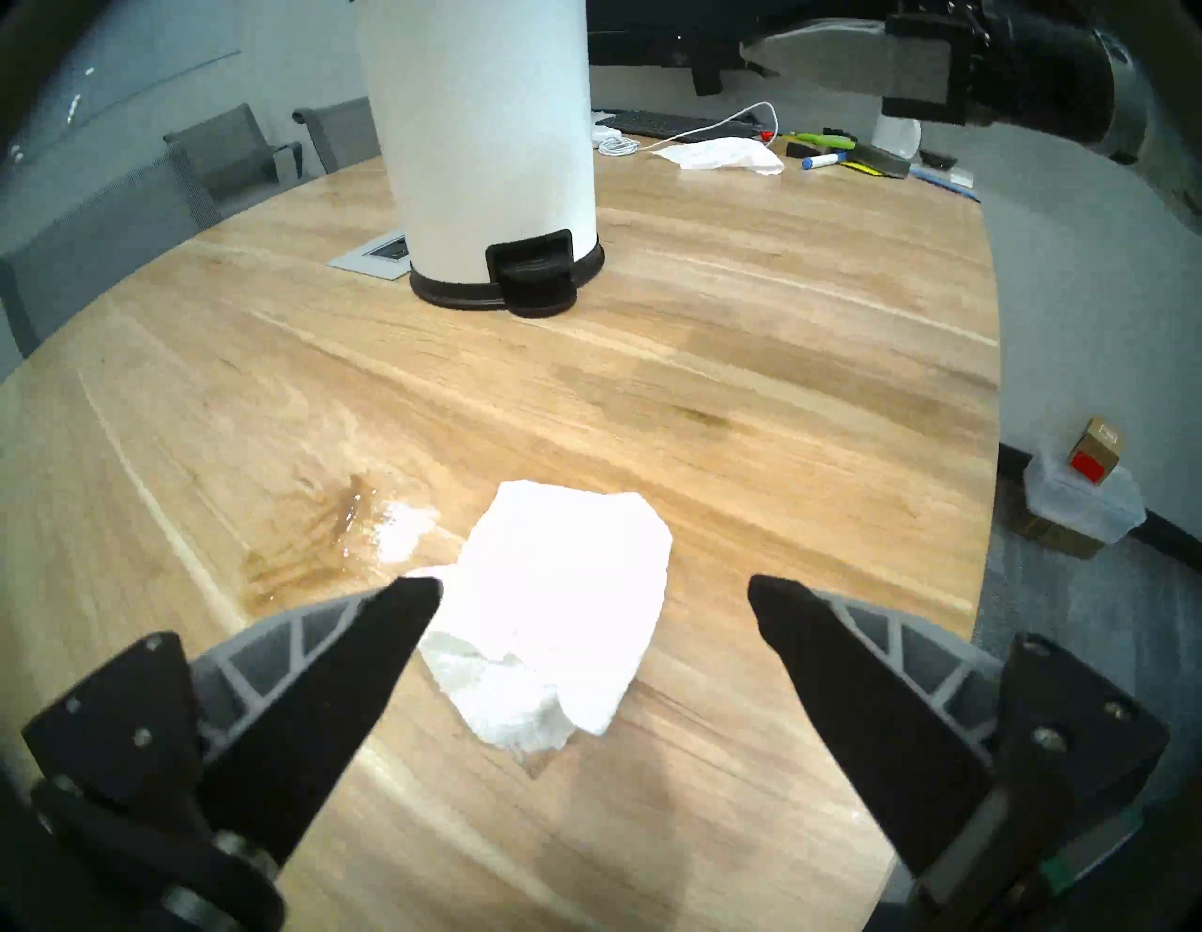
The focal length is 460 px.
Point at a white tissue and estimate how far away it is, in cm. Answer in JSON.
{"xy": [536, 639], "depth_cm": 15.9}
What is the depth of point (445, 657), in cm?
16.3
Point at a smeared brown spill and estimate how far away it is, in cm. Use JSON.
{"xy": [315, 555], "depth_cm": 20.7}
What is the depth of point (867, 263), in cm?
41.1
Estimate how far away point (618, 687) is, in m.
0.15
